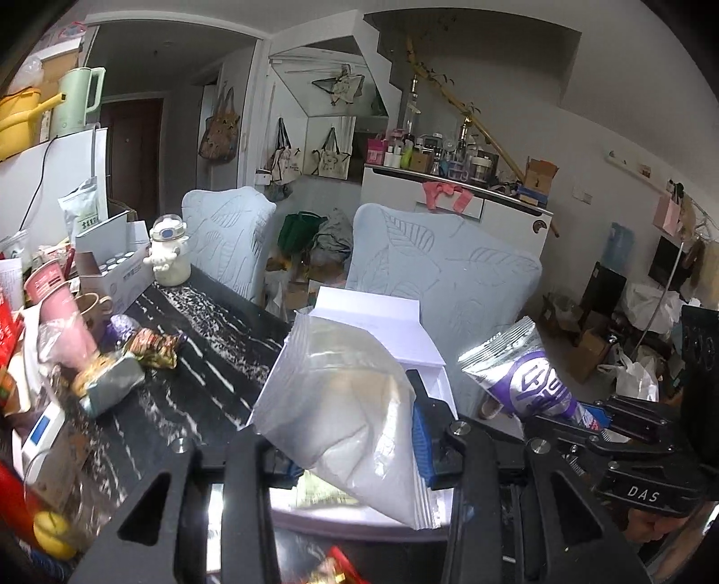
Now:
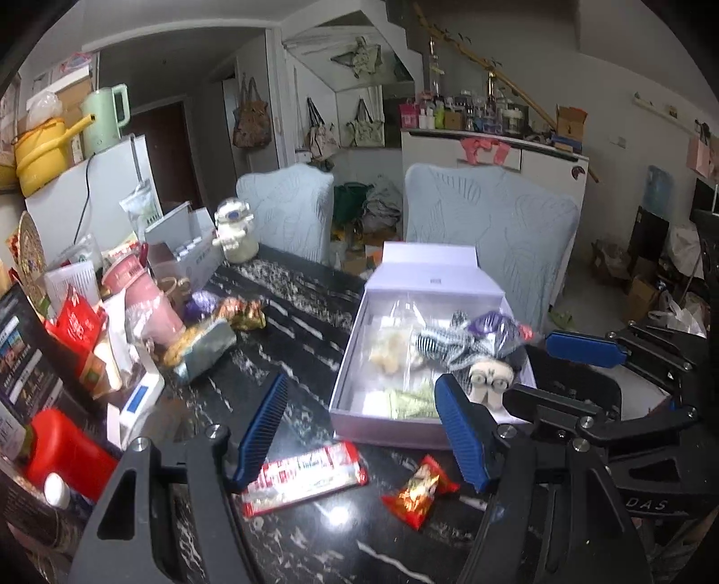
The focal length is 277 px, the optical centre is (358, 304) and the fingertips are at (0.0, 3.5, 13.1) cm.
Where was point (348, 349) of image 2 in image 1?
[255, 410]
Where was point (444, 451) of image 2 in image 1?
[356, 541]
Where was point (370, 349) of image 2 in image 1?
[279, 413]
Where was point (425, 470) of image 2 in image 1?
[330, 565]
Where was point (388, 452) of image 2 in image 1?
[292, 535]
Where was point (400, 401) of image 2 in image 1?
[308, 482]
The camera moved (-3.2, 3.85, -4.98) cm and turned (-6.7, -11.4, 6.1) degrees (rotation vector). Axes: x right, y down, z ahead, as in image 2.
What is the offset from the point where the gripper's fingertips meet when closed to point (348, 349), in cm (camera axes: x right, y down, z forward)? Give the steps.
Match in image 1: (255, 410)
Lens distortion: too large to triangulate
Depth: about 32.8 cm
Right of the camera = (x - centre x) * depth / focal length = (348 - 358) * 32.8 / 277 = -1.2 cm
Down from the camera = (y - centre y) * depth / focal length = (349 - 304) * 32.8 / 277 = 5.3 cm
Offset = (right, down, depth) - fingertips = (-1.2, 5.3, 32.8) - (0.0, 3.5, 13.1) = (-1.2, 1.8, 19.7) cm
Would the fingertips close on that exact spot? no
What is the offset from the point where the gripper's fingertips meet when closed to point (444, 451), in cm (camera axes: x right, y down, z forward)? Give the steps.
Match in image 1: (356, 541)
Lens distortion: too large to triangulate
Depth: about 26.3 cm
Right of the camera: about 9.4 cm
Down from the camera: about 16.3 cm
Offset = (right, down, depth) - fingertips = (9.4, 16.3, 26.3) - (0.0, 3.5, 13.1) = (9.4, 12.8, 13.2) cm
Would the fingertips close on that exact spot? no
